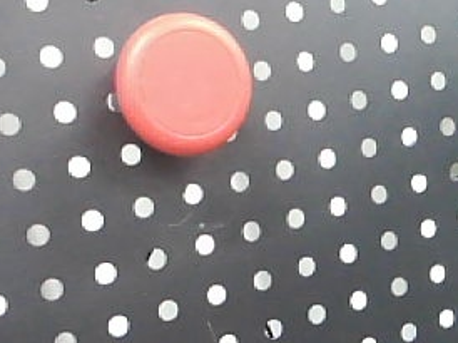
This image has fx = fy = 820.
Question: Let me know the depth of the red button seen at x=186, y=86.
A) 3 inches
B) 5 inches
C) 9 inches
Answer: C)

